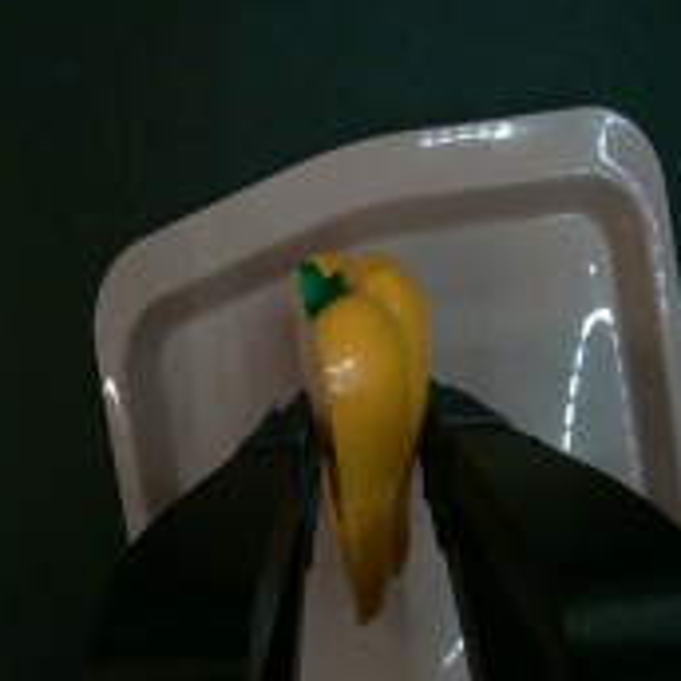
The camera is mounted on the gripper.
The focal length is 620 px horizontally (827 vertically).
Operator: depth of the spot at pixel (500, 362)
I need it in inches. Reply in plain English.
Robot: The distance between the lens and the spot at pixel (500, 362) is 6.6 inches.
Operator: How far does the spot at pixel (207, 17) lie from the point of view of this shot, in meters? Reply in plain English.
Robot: Measured from the camera, the spot at pixel (207, 17) is 0.171 meters away.
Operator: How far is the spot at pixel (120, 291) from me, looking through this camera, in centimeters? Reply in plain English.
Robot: The spot at pixel (120, 291) appears at a camera distance of 16.7 centimeters.
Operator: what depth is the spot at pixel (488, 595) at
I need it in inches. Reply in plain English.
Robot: Seen from the camera, the spot at pixel (488, 595) lies at a depth of 4.5 inches.
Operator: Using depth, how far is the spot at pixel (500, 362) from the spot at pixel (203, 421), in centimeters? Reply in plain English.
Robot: The real-world distance between the spot at pixel (500, 362) and the spot at pixel (203, 421) is approximately 8.3 centimeters.
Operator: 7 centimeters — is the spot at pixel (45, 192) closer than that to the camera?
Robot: no
